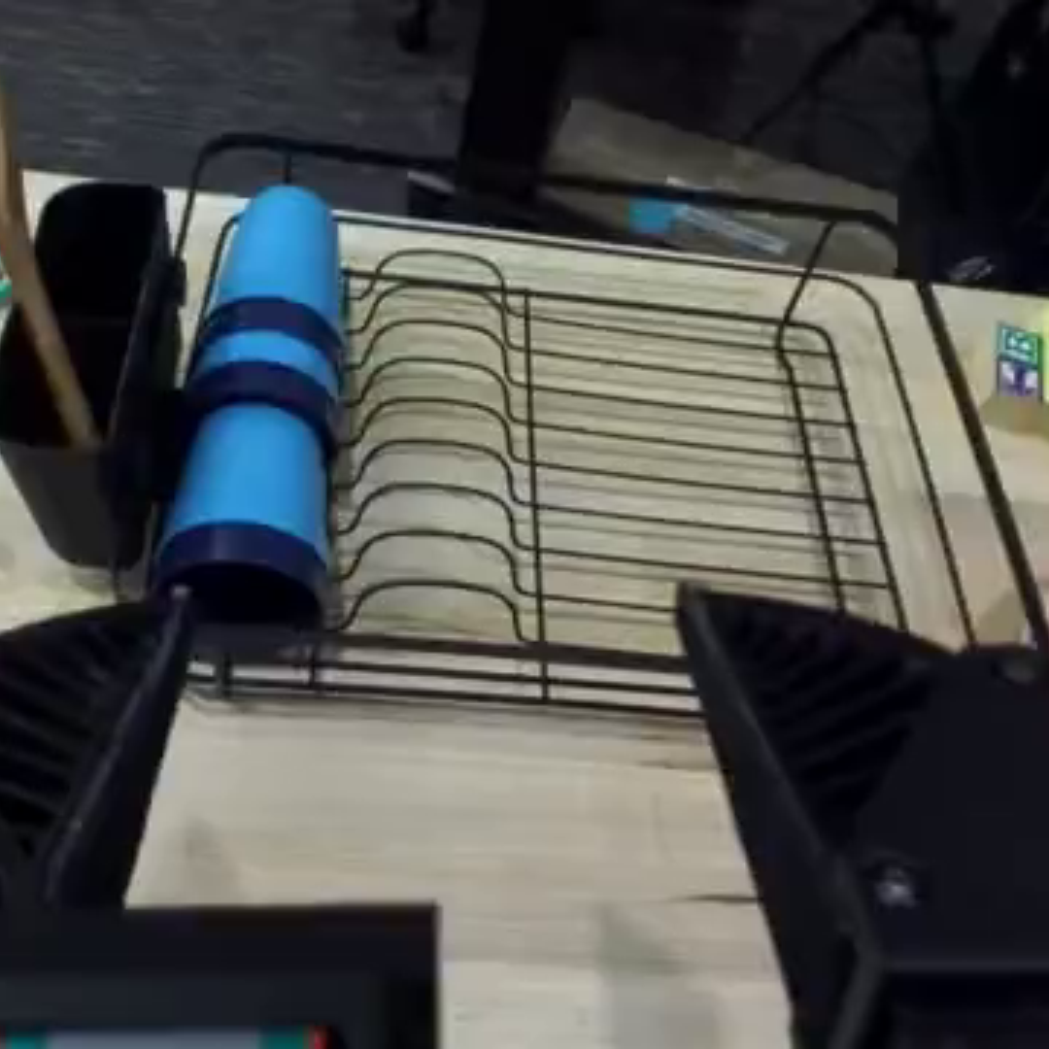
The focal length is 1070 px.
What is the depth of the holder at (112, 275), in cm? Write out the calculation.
True size: about 17.5 cm
Edges: (74, 562), (86, 184)
Apparent size = sqrt((86 - 74)^2 + (562 - 184)^2) = 378 px
Distance from the camera = focal length * true size / apparent size = 1070 * 17.5 / 378 = 49.5 cm
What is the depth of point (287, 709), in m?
0.500
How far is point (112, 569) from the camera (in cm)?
49.0
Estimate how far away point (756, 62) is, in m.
2.542
